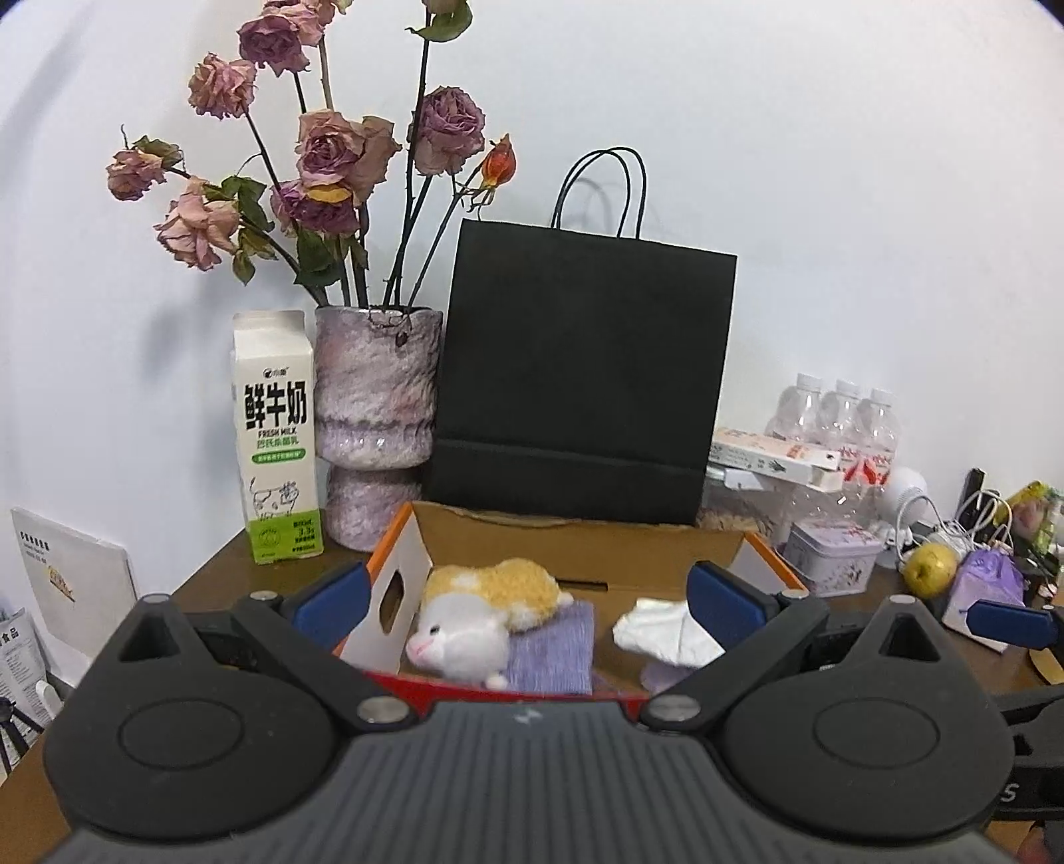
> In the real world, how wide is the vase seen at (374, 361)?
Around 4.5 in, I'd say.
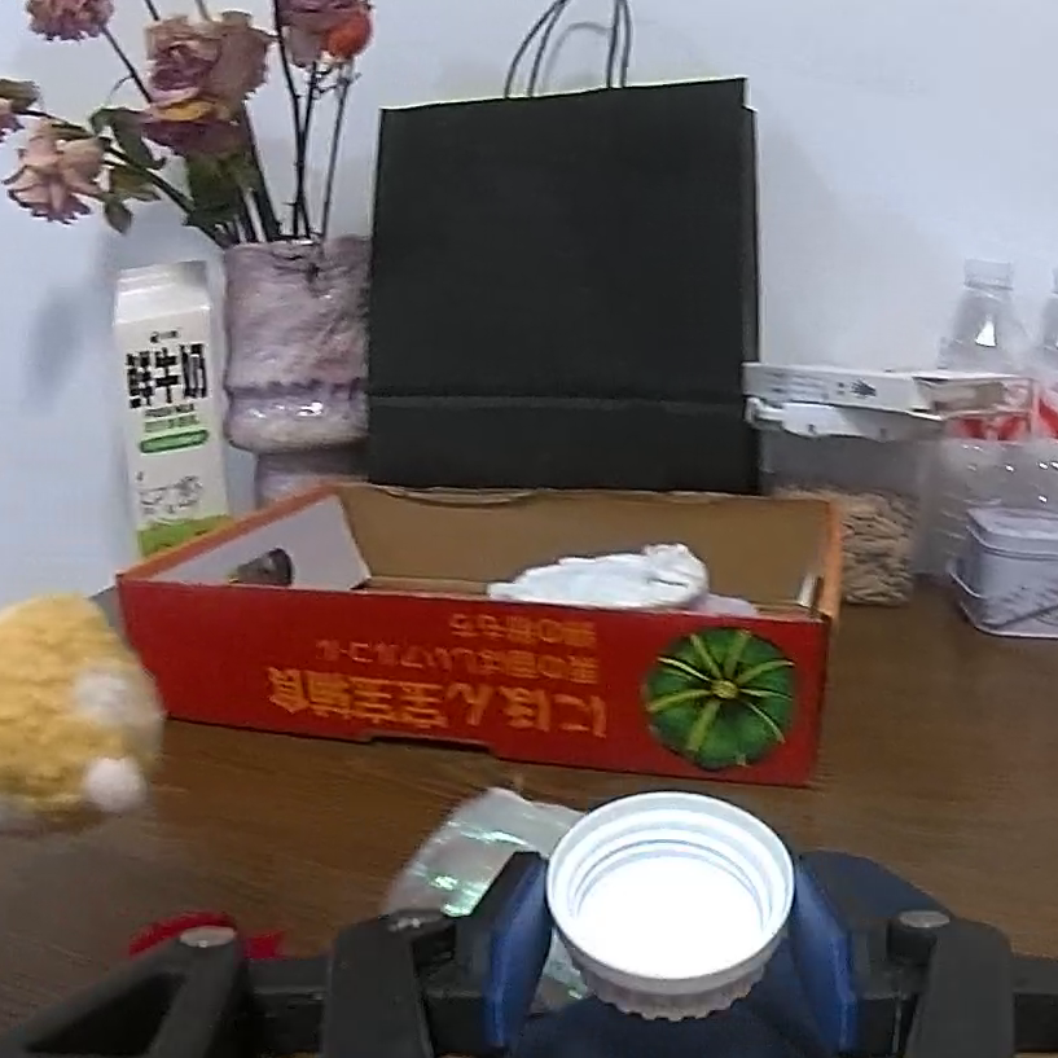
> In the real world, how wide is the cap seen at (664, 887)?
Around 1.3 in, I'd say.
